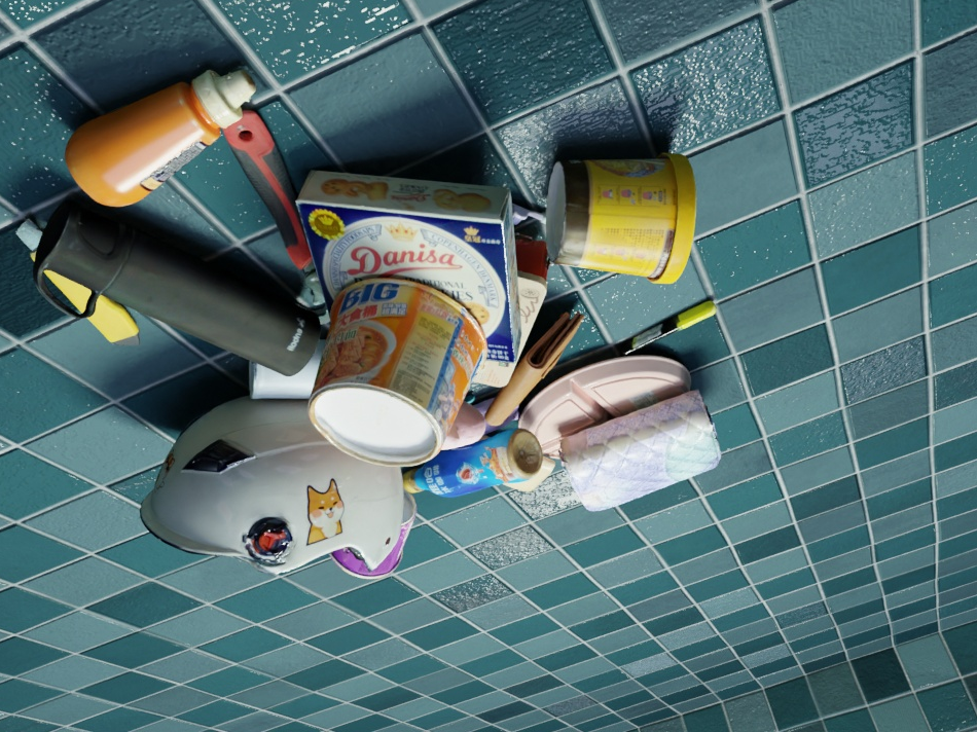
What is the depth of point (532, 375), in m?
1.029
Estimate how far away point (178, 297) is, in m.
0.808
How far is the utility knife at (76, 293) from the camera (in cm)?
85.1
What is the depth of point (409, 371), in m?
0.788
